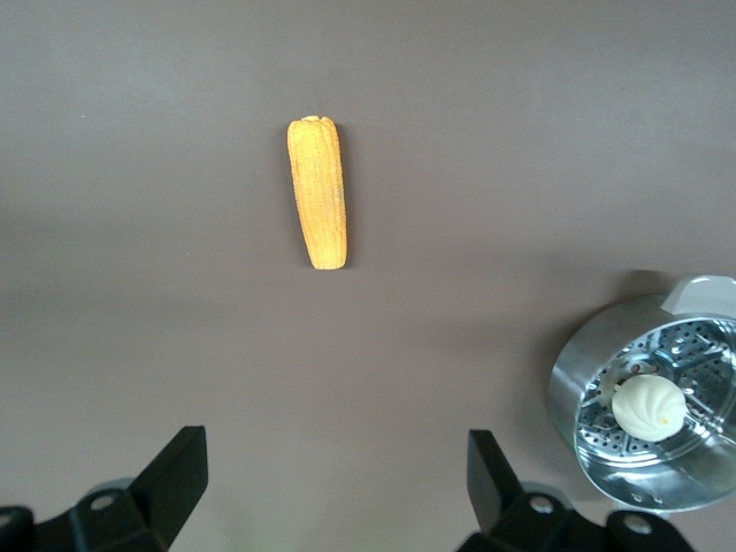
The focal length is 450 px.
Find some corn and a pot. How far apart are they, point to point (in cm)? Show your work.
Corn: at (313, 143), depth ≈ 42.8 cm
Pot: at (675, 336), depth ≈ 52.8 cm
Difference across the image ≈ 46.6 cm
Depth difference = 52.8 − 42.8 = 10.0 cm
Distance = √(difference across the image² + depth difference²) = √(46.6² + 10.0²) = 47.7 cm
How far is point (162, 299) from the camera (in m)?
0.515
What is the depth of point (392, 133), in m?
0.465
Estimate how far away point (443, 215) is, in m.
0.489
